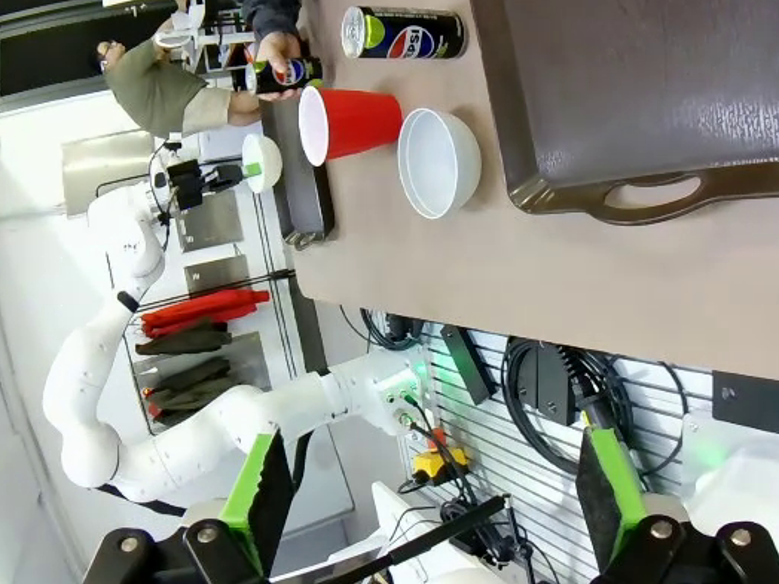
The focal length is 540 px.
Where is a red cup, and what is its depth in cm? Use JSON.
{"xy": [353, 124], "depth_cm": 60.6}
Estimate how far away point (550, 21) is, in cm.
39.5
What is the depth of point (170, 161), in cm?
95.0
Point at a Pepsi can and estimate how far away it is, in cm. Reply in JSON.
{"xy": [406, 31], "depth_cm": 46.1}
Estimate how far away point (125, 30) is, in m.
3.294
